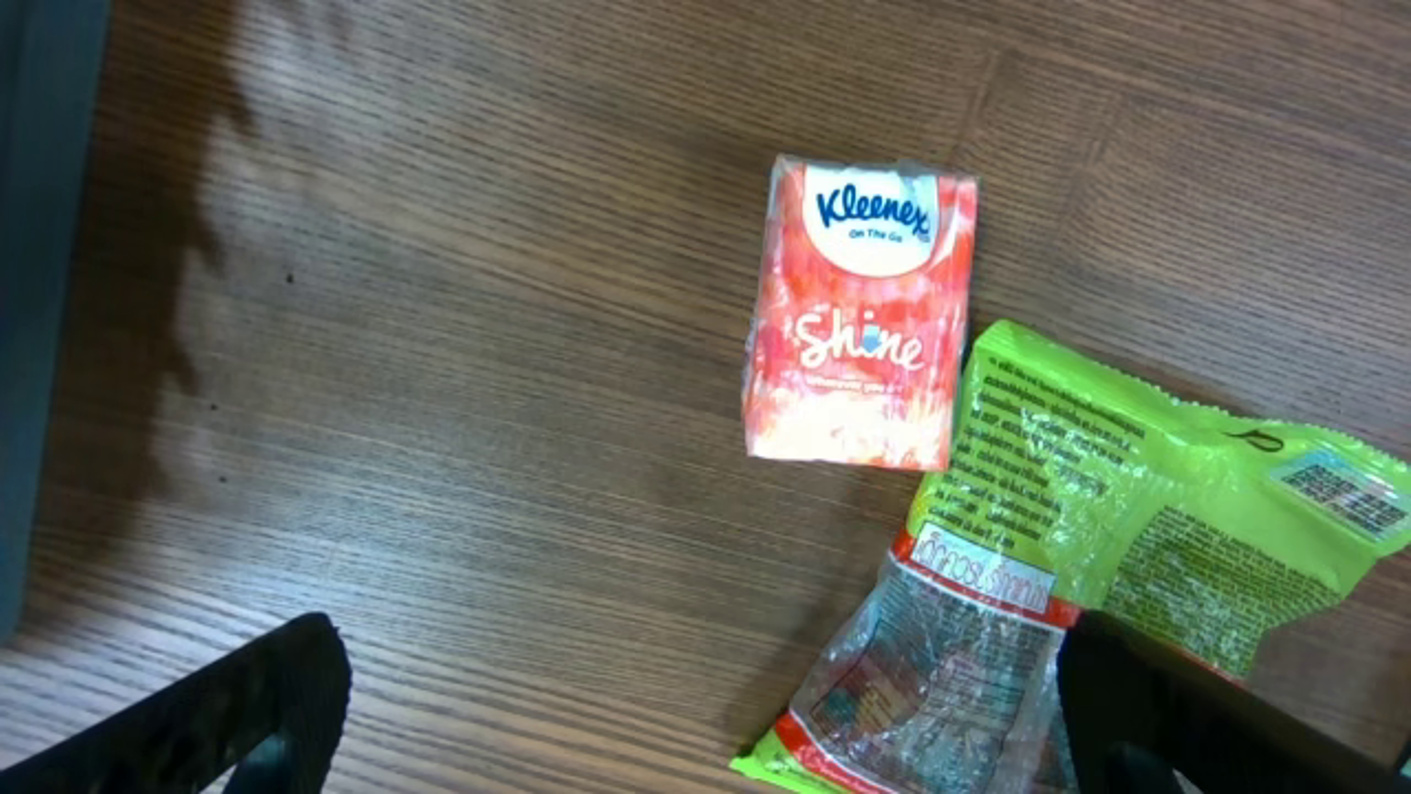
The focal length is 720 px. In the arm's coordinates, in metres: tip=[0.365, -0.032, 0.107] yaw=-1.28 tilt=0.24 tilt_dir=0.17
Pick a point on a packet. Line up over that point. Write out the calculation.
Packet: at (869, 234)
Spot straight below the gripper: (692, 424)
Error right in the image: about 0.043 m
Error up in the image: about 0.055 m
Image right, in the arm's axes = (cos(yaw), sin(yaw)) = (cos(-1.28), sin(-1.28)) = (0.287, -0.958)
Image up, in the arm's axes = (-sin(yaw), cos(yaw)) = (0.958, 0.287)
Move = error right * image right + error up * image up = 0.043 * (0.287, -0.958) + 0.055 * (0.958, 0.287) = (0.065, -0.025) m
Target = tip + move = (0.365, -0.032) + (0.065, -0.025) = (0.430, -0.057) m
Distance to move = sqrt(0.065^2 + (-0.025)^2) = 0.070 m
Lined up to begin with (within 0.02 m)? 0.070 >= 0.02, so no
